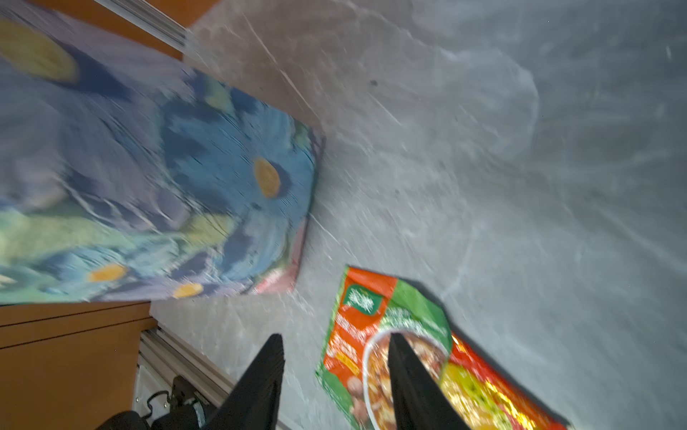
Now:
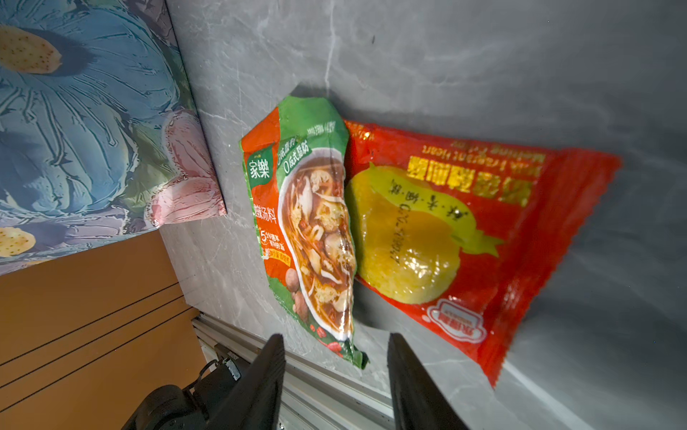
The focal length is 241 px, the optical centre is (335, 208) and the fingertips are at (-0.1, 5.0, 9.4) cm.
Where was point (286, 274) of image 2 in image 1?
[349, 379]
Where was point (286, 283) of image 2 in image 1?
[347, 385]
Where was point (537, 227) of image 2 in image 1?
out of view
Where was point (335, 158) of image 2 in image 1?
[441, 350]
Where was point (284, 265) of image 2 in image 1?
[349, 371]
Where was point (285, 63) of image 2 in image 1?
[415, 264]
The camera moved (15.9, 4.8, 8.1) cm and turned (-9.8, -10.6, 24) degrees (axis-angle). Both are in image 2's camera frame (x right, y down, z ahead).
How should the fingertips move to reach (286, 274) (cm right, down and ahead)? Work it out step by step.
Match in image 1: (349, 379)
Lens distortion: small
Corrected for the turn = (349, 379) rotated by (9.8, 10.6, -24) degrees = (448, 303)
Shift in x = 448 − 286 = 162 px
Pixels from centre = 448 − 335 = 113 px
Depth = (focal length × move right − pixels from centre × move ahead) ÷ shift = (241 × 15.9 − 113 × 8.1) ÷ 162 = (3831.9 − 915.3) ÷ 162 = 2916.6 ÷ 162 = 18.0 cm
Right of the camera ≈ -3.7 cm
Down from the camera ≈ 4.6 cm
From the fingertips = (right, down, depth) − fingertips = (-3.7, 4.6, 18.0) − (-0.1, 5.0, 9.4) = (-3.6, -0.4, 8.6) cm
Is that point where the fingertips would close? no
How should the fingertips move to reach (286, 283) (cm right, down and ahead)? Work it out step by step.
Match in image 1: (347, 385)
Lens distortion: small
Corrected for the turn = (347, 385) rotated by (9.8, 10.6, -24) degrees = (448, 309)
Shift in x = 448 − 286 = 162 px
Pixels from centre = 448 − 335 = 113 px
Depth = (focal length × move right − pixels from centre × move ahead) ÷ shift = (241 × 15.9 − 113 × 8.1) ÷ 162 = (3831.9 − 915.3) ÷ 162 = 2916.6 ÷ 162 = 18.0 cm
Right of the camera ≈ -3.6 cm
Down from the camera ≈ 5.2 cm
From the fingertips = (right, down, depth) − fingertips = (-3.6, 5.2, 18.0) − (-0.1, 5.0, 9.4) = (-3.5, 0.2, 8.6) cm
Is that point where the fingertips would close? no
